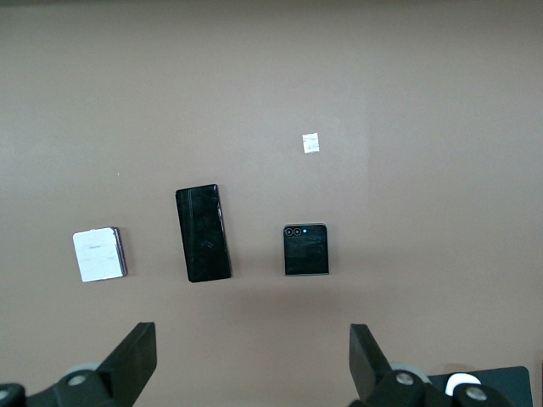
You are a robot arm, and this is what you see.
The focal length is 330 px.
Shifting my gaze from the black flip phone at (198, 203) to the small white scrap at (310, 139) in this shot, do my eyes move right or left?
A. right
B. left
A.
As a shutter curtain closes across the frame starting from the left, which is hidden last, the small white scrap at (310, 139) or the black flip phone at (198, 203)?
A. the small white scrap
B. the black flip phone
A.
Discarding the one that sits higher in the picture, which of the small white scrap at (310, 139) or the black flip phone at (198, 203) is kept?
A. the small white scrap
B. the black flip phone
B.
